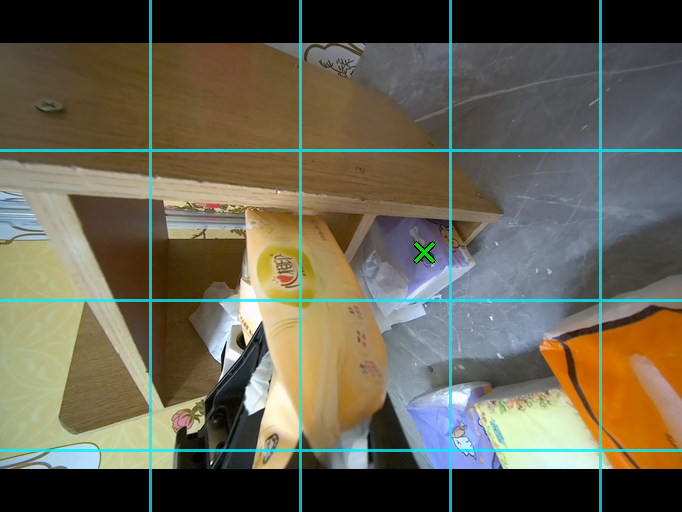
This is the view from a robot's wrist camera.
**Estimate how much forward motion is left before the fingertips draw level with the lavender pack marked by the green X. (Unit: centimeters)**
15.6

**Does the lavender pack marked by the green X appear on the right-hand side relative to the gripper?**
Yes

